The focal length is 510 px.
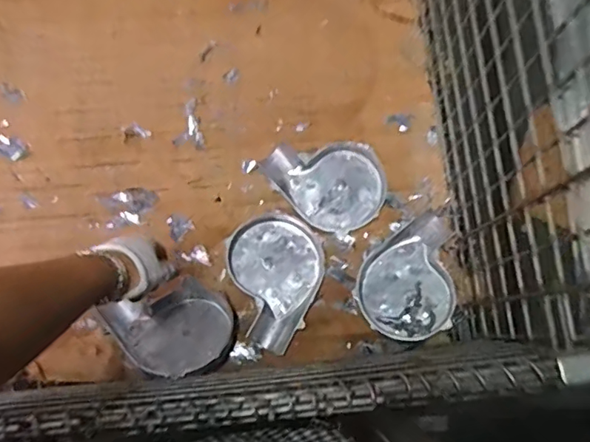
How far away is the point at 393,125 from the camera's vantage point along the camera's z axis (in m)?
0.888

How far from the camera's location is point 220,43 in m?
0.928

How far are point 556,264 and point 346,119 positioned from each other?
0.465 meters

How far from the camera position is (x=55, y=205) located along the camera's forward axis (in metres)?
0.865

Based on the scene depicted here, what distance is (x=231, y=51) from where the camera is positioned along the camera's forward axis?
92.2 centimetres

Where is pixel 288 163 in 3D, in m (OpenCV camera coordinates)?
(-0.011, -0.097, 0.865)

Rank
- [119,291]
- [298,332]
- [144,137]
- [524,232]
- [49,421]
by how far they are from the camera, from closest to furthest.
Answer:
[49,421] → [119,291] → [524,232] → [298,332] → [144,137]

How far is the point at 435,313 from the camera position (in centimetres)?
78.0

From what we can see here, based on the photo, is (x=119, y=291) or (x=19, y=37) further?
(x=19, y=37)

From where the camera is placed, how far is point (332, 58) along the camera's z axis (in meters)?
0.915

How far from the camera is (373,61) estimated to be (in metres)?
0.914

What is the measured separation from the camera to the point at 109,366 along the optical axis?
770mm

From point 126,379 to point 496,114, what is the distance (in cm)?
61.9

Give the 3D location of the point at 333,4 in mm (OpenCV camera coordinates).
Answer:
(71, -397, 939)

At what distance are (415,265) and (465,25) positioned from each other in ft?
1.207

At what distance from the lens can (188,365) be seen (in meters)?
0.712

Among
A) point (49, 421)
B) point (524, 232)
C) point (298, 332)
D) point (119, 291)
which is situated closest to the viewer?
point (49, 421)

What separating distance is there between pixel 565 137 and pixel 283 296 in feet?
1.527

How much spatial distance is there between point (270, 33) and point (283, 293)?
470mm

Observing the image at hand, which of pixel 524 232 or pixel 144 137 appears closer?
pixel 524 232

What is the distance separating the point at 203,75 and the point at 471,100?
0.460 m

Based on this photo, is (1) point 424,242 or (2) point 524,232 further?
(1) point 424,242

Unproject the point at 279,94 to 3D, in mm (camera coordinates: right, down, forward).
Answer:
(-27, -222, 899)
